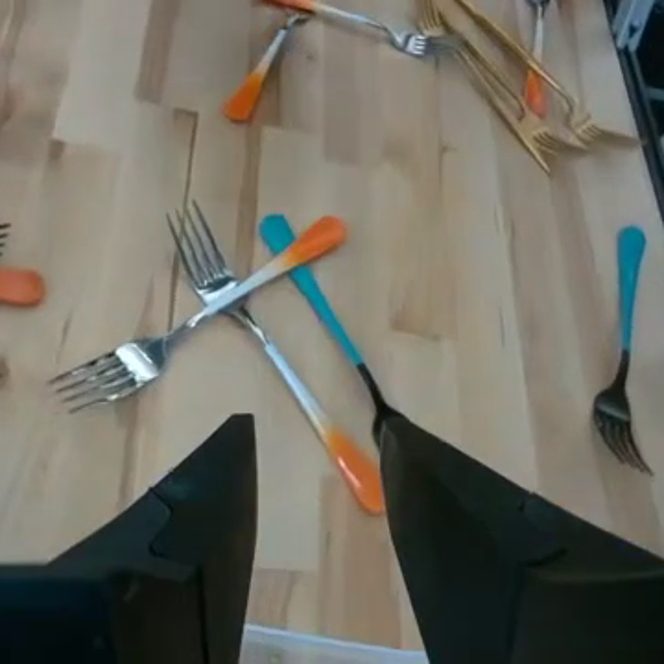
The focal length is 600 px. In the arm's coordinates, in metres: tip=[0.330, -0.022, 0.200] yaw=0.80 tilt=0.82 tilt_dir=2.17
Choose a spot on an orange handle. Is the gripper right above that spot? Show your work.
Orange handle: at (362, 473)
Spot straight below the gripper: (199, 557)
Error right in the image ≈ 0.086 m
Error up in the image ≈ 0.045 m
Image right, in the arm's axes = (cos(yaw), sin(yaw)) = (cos(0.80), sin(0.80)) = (0.697, 0.717)
Image up, in the arm's axes = (-sin(yaw), cos(yaw)) = (-0.717, 0.697)
Move = error right · image right + error up · image up = 0.086 · (0.697, 0.717) + 0.045 · (-0.717, 0.697) = (0.028, 0.093) m
New position = tip + move = (0.330, -0.022) + (0.028, 0.093) = (0.358, 0.071) m
Distance to move = √(0.028² + 0.093²) = 0.097 m
Lined up (within 0.02 m)? 0.097 ≥ 0.02, so no
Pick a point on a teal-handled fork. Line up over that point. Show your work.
Teal-handled fork: at (275, 231)
Spot straight below the gripper: (199, 557)
Error right in the image ≈ 0.036 m
Error up in the image ≈ 0.193 m
Image right, in the arm's axes = (cos(yaw), sin(yaw)) = (cos(0.80), sin(0.80)) = (0.697, 0.717)
Image up, in the arm's axes = (-sin(yaw), cos(yaw)) = (-0.717, 0.697)
Move = error right · image right + error up · image up = 0.036 · (0.697, 0.717) + 0.193 · (-0.717, 0.697) = (-0.113, 0.160) m
New position = tip + move = (0.330, -0.022) + (-0.113, 0.160) = (0.217, 0.138) m
Distance to move = √((-0.113)² + 0.160²) = 0.196 m
Lined up before the move (within 0.02 m)? 0.196 ≥ 0.02, so no
